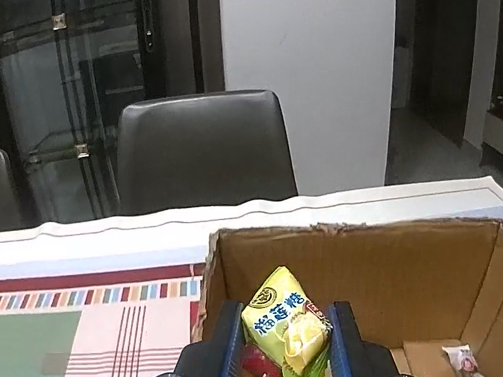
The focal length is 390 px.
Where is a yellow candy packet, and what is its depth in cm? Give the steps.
Position in the image: (284, 324)
Endpoints: (261, 349), (309, 301)
Size in the image = sqrt((309 - 261)^2 + (349 - 301)^2) = 68 px
Physical size: about 2.0 cm
Distance from the camera = focal length * physical size / size in the image = 390 * 2.0 / 68 = 11.5 cm
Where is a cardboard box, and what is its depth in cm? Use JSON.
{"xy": [424, 286], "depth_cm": 30.6}
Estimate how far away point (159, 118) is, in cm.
79.7
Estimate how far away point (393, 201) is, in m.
0.608
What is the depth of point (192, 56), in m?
1.222
